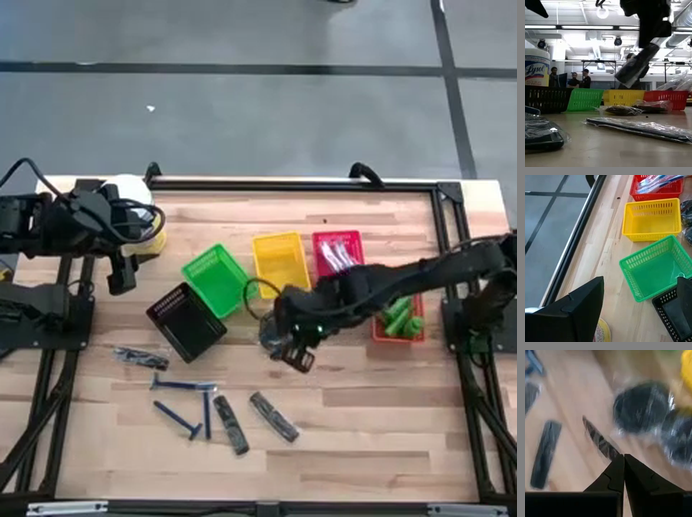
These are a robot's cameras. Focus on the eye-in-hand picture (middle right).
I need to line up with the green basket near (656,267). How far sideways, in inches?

2.6 inches right.

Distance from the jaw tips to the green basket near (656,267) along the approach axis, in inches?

10.8 inches.

